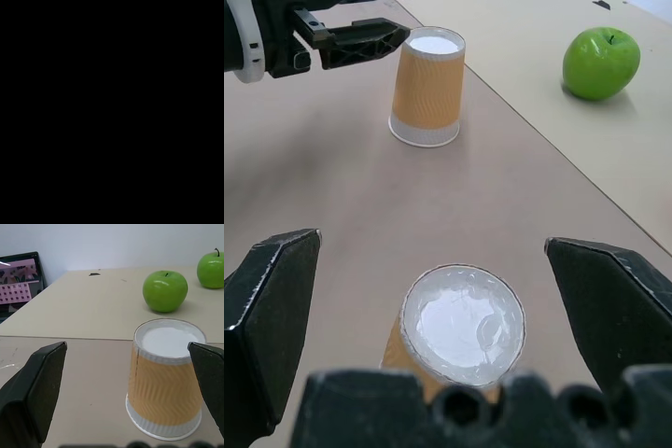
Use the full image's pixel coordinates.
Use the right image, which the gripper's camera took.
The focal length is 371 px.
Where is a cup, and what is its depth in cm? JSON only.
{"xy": [463, 323], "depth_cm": 15.2}
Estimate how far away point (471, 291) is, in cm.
16.1
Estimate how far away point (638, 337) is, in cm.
6.7
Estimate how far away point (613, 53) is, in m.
0.373
